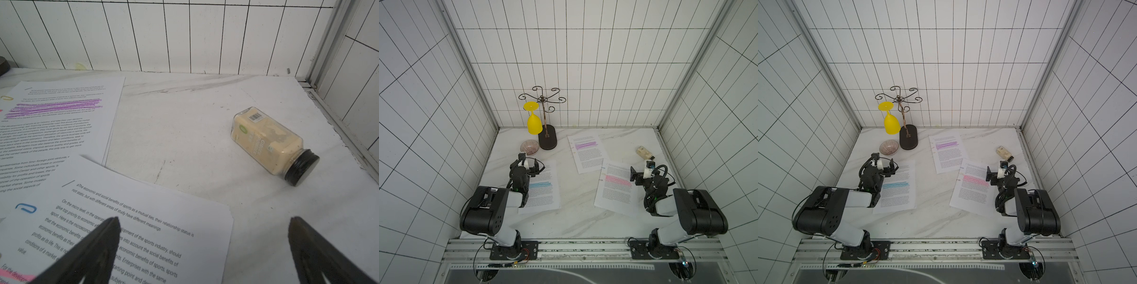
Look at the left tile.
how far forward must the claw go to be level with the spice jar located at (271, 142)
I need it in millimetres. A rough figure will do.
approx. 113 millimetres
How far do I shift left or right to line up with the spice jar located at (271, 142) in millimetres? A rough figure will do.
78 millimetres right
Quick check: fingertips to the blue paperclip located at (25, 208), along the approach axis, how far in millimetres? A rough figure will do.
approx. 67 millimetres
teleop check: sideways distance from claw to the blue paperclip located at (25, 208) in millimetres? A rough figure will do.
191 millimetres left
